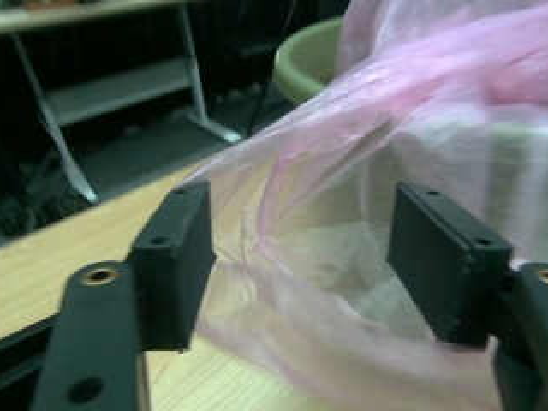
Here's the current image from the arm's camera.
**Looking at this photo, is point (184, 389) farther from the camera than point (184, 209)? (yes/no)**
Yes

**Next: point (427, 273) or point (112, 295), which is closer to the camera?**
point (112, 295)

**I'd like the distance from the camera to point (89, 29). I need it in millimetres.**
1640

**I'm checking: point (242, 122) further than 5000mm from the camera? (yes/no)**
No

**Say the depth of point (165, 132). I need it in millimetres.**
2119

